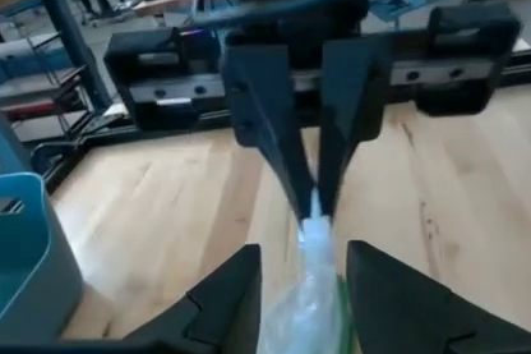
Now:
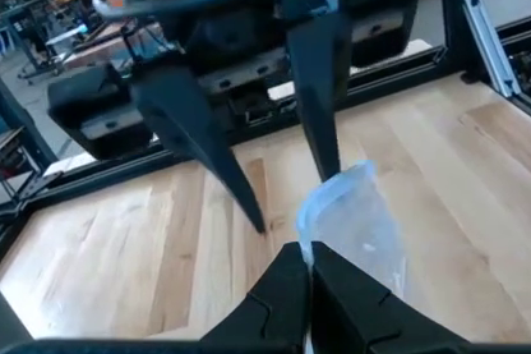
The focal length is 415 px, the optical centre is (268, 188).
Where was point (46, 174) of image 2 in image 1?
[107, 114]
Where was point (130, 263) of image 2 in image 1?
[183, 216]
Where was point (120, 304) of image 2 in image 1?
[169, 254]
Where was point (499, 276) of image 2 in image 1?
out of view
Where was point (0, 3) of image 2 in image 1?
out of view
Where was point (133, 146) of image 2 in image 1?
moved
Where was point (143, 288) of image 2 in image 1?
[194, 242]
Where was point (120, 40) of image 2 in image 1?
out of view
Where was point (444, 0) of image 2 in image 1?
out of view
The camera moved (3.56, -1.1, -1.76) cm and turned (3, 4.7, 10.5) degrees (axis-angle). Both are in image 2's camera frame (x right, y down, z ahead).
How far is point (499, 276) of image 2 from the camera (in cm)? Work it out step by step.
Match in image 1: out of view, so can't triangulate
Estimated depth ≈ 32.1 cm
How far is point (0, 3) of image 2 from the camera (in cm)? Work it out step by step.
Match in image 1: out of view, so can't triangulate
Estimated depth ≈ 443.9 cm
